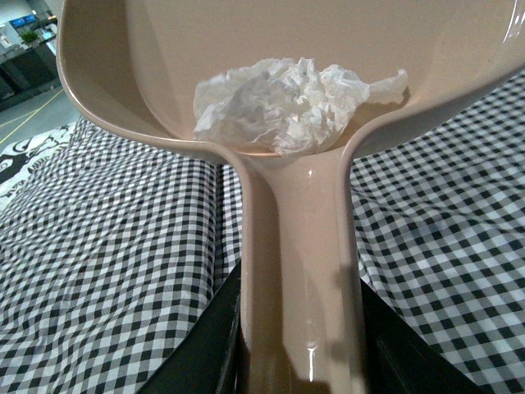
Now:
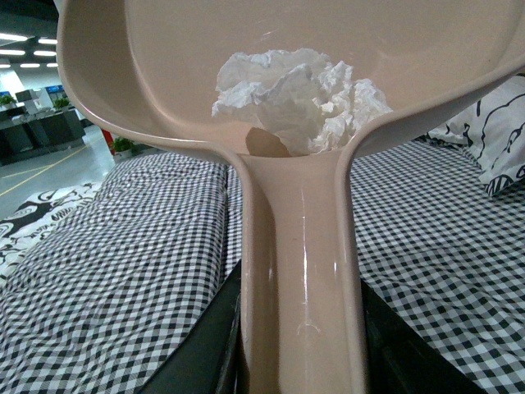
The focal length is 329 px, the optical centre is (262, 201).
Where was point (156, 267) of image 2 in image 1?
[135, 223]
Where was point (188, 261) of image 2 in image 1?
[172, 212]
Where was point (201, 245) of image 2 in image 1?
[188, 188]
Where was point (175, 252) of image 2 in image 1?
[157, 201]
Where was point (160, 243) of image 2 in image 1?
[139, 191]
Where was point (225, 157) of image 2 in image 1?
moved
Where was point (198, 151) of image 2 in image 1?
moved
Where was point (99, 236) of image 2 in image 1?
[69, 191]
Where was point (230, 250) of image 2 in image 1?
[227, 188]
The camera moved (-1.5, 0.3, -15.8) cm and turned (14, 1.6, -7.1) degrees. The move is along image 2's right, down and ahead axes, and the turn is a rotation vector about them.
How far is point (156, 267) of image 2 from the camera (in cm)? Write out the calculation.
Match in image 1: (135, 223)
Lens distortion: small
Corrected for the turn = (135, 223) rotated by (-14, -1.6, 7.1) degrees = (112, 290)
Parallax in x = 112 − 156 = -44 px
Pixels from centre = 112 − 262 = -150 px
Depth = (focal length × move right − pixels from centre × move ahead) ÷ parallax = (329 × (-1.5) − (-150) × (-15.8)) ÷ (-44) = (-493.5 − 2370) ÷ (-44) = -2863.5 ÷ (-44) = 65.1 cm
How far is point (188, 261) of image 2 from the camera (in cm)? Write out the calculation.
Match in image 1: (172, 212)
Lens distortion: small
Corrected for the turn = (172, 212) rotated by (-14, -1.6, 7.1) degrees = (153, 282)
Parallax in x = 153 − 188 = -35 px
Pixels from centre = 153 − 262 = -109 px
Depth = (focal length × move right − pixels from centre × move ahead) ÷ parallax = (329 × (-1.5) − (-109) × (-15.8)) ÷ (-35) = (-493.5 − 1722.2) ÷ (-35) = -2215.7 ÷ (-35) = 63.3 cm
